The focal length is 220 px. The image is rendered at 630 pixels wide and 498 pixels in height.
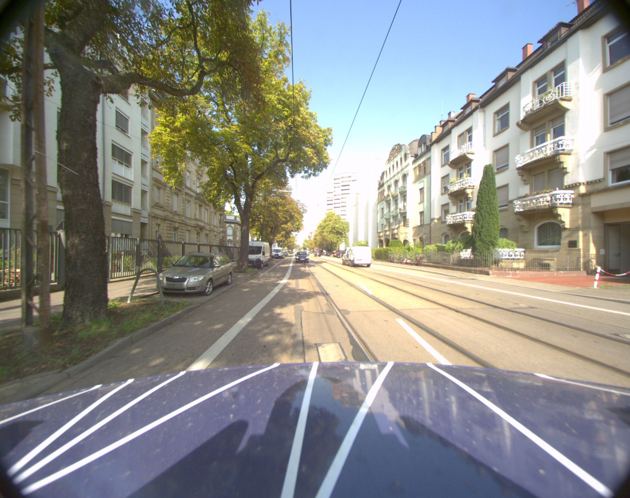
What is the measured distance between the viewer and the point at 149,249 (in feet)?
39.9

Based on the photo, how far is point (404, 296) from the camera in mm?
7982

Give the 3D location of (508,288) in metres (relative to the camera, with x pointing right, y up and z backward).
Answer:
(9.14, -1.74, -10.50)

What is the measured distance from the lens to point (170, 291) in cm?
702

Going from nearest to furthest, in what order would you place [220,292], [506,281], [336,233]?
[220,292], [506,281], [336,233]

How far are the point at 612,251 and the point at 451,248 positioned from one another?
27.9ft

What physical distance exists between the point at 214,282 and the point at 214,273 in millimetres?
369

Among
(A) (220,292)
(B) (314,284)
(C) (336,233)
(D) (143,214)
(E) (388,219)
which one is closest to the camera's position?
(A) (220,292)

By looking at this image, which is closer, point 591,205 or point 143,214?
point 591,205

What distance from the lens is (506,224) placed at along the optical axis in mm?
19232

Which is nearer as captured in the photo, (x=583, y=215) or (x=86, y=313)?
(x=86, y=313)

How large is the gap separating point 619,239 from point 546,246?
3188mm

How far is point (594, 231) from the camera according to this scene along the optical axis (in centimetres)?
1355

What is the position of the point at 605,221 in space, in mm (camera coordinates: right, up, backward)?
(17609, 1809, -13476)

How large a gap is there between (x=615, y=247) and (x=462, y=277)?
30.2 ft

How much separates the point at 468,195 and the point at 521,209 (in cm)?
698

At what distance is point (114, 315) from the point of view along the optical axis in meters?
5.23

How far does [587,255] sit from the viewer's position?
1360cm

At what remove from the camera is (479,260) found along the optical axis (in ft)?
50.1

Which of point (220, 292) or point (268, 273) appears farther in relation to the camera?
point (268, 273)

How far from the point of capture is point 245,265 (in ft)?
52.1

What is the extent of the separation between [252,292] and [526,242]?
2069 centimetres

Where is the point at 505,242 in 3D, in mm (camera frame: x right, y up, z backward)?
(13665, 620, -15970)
